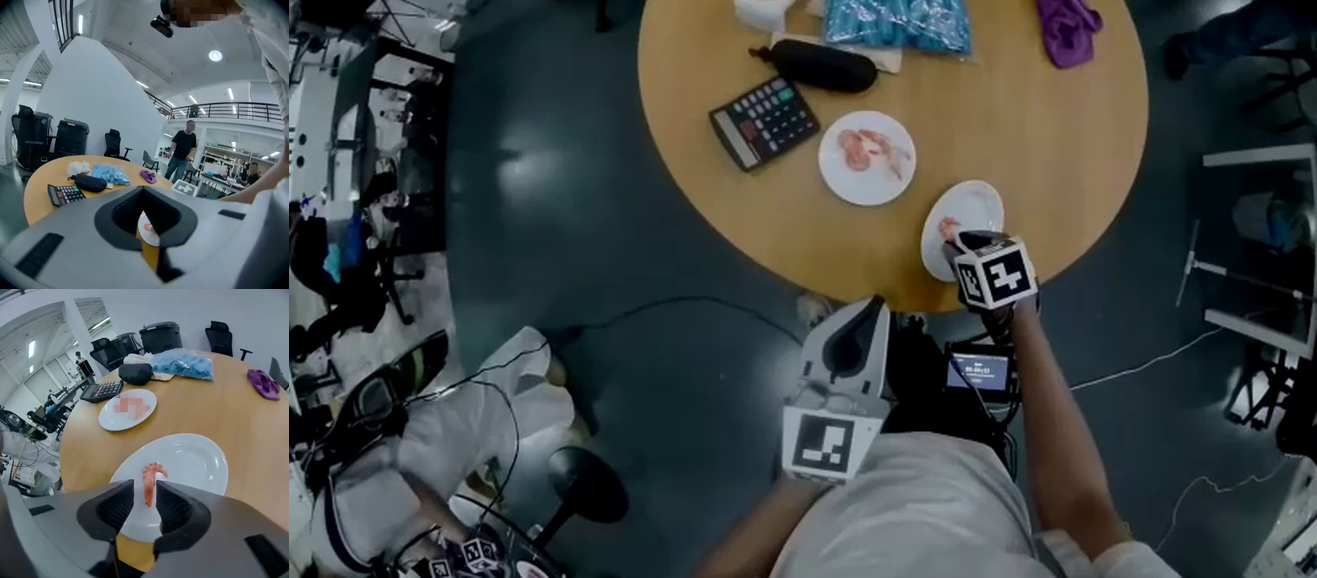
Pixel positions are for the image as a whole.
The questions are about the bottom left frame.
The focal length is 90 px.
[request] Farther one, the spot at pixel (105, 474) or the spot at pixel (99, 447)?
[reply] The spot at pixel (99, 447).
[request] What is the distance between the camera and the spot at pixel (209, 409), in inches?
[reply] I'd estimate 6.7 in.
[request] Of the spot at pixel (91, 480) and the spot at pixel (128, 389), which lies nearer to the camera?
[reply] I'd say the spot at pixel (91, 480).
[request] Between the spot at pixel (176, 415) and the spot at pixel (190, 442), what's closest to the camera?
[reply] I'd say the spot at pixel (190, 442).
